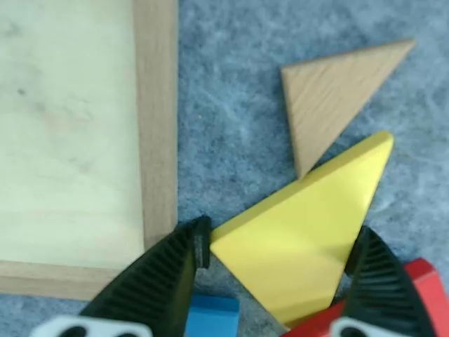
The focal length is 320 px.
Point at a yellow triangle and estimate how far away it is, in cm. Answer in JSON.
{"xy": [287, 247], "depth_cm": 10.6}
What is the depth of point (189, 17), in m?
0.085
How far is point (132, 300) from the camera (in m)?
0.083
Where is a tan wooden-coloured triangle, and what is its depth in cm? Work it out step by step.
Position in the image: (327, 89)
Opposite edges: (301, 62), (359, 111)
Size in pixels = √((359 - 301)² + (111 - 62)²) = 76 px
Physical size ≈ 2.1 cm
Distance from the camera = focal length · physical size / size in pixels = 320 · 2.1 / 76 = 8.8 cm
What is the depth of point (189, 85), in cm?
9.3
